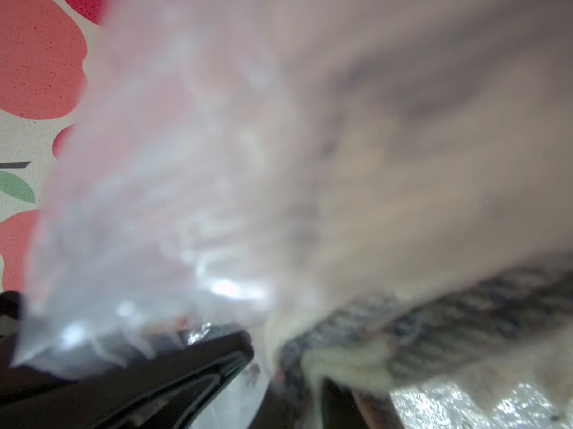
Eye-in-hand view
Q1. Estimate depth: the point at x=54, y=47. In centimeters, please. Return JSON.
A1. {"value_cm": 43.3}

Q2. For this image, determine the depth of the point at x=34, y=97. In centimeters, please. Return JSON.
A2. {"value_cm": 44.0}

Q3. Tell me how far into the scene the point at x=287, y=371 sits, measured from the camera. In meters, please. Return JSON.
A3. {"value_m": 0.076}

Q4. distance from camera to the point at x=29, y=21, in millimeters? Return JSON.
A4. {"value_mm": 409}

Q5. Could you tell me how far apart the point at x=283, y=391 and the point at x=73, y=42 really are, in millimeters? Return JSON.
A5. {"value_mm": 619}

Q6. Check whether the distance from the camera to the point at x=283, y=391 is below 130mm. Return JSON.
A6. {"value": true}

